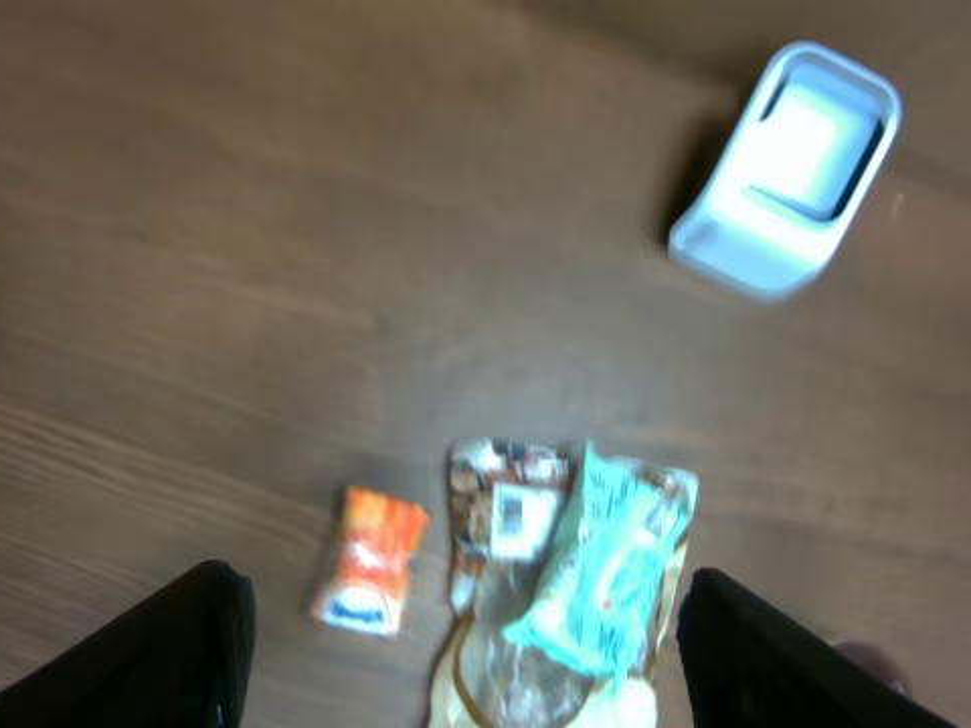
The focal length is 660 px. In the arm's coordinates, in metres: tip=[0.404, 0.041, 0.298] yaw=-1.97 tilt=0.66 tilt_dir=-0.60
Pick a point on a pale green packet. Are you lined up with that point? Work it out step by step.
Pale green packet: pixel (628, 516)
Going straight down, the gripper lands at: (379, 518)
Offset right in the picture ≈ 0.138 m
Offset up in the picture ≈ 0.002 m
Picture right, in the arm's axes = (cos(yaw), sin(yaw)) = (cos(-1.97), sin(-1.97)) = (-0.389, -0.921)
Picture up, in the arm's axes = (-sin(yaw), cos(yaw)) = (0.921, -0.389)
Move = offset right × picture right + offset up × picture up = 0.138 × (-0.389, -0.921) + 0.002 × (0.921, -0.389) = (-0.052, -0.128) m
Target = tip + move = (0.404, 0.041) + (-0.052, -0.128) = (0.352, -0.087) m
Distance to move = √((-0.052)² + (-0.128)²) = 0.138 m
Lined up (within 0.02 m)? 0.138 ≥ 0.02, so no
